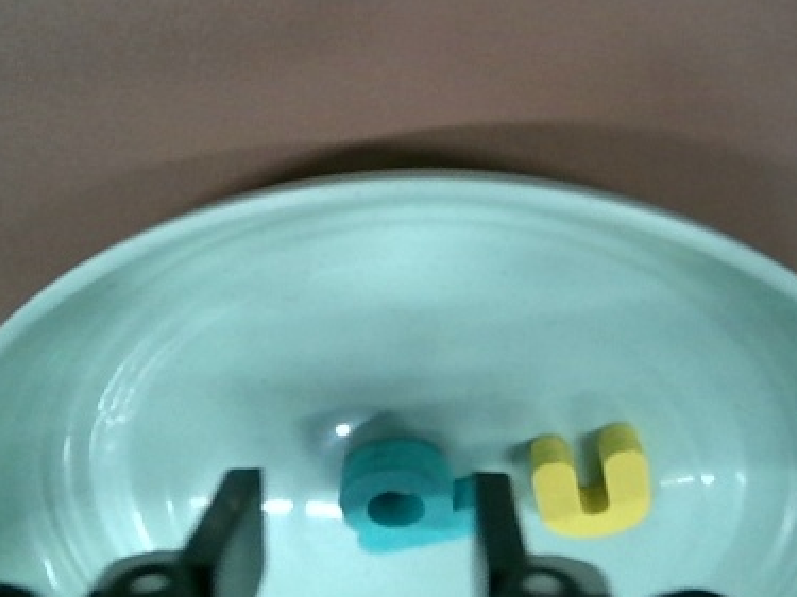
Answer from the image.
Is the gripper currently to the right of the green plate at x=124, y=345, so that it must move left? yes
